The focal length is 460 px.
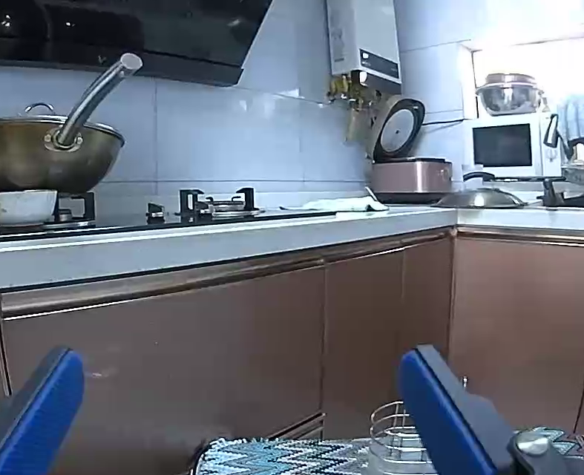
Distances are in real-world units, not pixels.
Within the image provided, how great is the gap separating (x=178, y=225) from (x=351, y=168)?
1207 millimetres

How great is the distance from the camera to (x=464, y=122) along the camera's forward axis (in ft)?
5.799

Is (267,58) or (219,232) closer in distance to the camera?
(219,232)

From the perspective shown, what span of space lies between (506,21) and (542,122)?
18.66 inches

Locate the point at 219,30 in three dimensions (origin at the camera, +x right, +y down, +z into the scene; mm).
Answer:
(-188, -561, 1135)

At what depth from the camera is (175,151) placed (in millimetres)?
1237

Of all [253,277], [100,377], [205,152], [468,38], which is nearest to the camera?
[100,377]

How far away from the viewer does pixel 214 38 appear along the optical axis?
114.7 cm

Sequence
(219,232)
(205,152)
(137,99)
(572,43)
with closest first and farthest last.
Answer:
(219,232)
(137,99)
(205,152)
(572,43)

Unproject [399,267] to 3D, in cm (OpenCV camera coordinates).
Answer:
(25.2, 7.0, 104.5)

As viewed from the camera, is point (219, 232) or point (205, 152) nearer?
point (219, 232)

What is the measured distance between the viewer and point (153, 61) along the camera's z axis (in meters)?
1.084

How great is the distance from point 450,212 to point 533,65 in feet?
3.039

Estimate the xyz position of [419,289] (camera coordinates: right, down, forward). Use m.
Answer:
(0.327, 0.133, 1.128)

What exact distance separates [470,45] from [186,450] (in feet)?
6.021

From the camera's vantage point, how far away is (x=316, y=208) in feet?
3.920

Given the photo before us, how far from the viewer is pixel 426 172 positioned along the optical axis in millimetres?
1638

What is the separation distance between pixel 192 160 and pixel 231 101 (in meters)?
0.244

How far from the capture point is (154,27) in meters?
0.998

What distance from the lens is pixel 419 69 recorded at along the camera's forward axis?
1.869 m

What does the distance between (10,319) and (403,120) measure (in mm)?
1653

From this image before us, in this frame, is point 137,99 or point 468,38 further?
point 468,38

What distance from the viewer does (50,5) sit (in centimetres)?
78.2
